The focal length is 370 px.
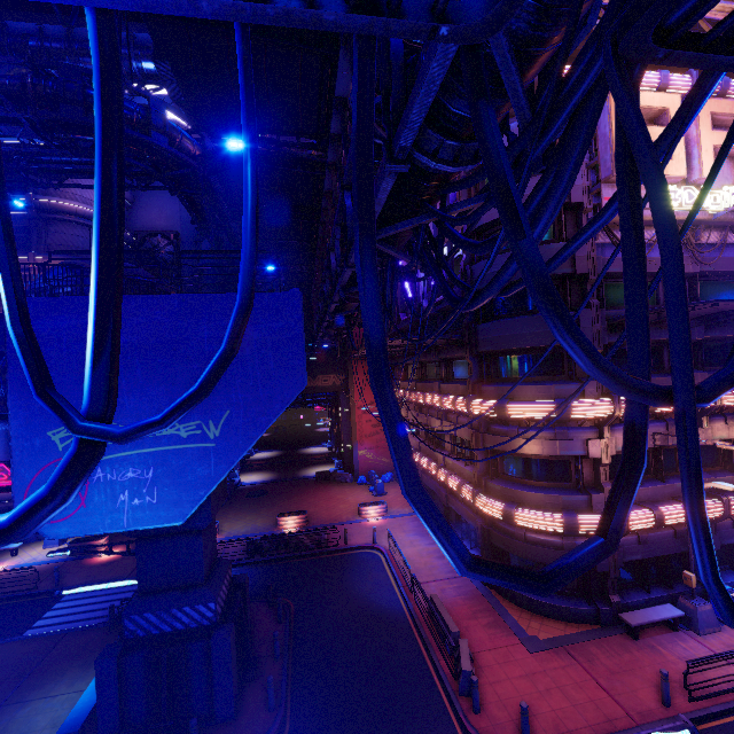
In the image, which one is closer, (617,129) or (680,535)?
(617,129)

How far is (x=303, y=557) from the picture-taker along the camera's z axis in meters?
22.8

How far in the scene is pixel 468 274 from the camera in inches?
728

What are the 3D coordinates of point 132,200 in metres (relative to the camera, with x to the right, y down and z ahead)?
(-24.66, -17.55, 38.59)

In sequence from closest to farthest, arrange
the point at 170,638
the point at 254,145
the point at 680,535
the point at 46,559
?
the point at 254,145 < the point at 170,638 < the point at 680,535 < the point at 46,559

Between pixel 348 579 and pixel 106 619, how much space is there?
11.9 metres

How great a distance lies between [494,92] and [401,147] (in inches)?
48.3

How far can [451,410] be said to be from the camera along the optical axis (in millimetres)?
21312

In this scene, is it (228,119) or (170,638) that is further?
(170,638)

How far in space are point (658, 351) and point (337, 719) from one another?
1963cm

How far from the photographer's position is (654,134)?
1437 cm

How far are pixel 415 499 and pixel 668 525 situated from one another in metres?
20.3

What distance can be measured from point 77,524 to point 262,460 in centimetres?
4209

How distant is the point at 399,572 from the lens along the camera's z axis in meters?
20.1

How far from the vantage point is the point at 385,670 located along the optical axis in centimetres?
1385

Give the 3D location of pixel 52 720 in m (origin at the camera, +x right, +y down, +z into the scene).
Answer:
(-10.60, 11.92, 12.36)

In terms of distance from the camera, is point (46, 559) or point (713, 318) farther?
point (46, 559)

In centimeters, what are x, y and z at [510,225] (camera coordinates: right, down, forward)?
(59, -58, 150)

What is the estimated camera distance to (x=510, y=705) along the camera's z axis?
11891mm

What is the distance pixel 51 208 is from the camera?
2989 centimetres

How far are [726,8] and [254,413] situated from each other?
22437mm

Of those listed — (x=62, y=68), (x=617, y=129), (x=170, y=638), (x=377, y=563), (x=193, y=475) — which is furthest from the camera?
(x=377, y=563)

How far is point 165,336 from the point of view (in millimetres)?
9758
